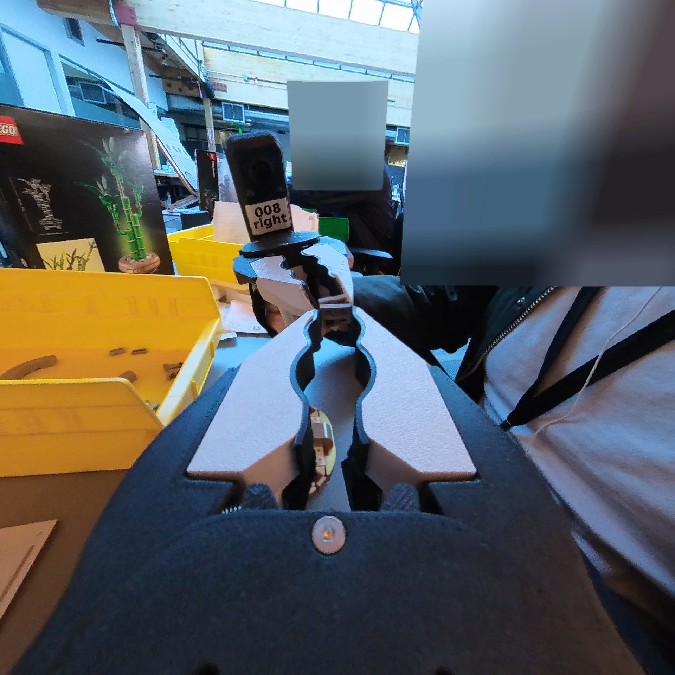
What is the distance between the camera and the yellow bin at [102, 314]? ~354 mm
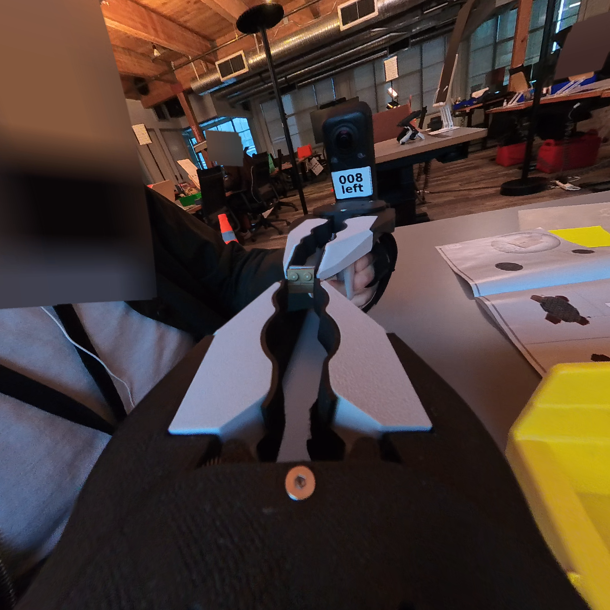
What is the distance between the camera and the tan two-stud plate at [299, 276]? ~151 mm
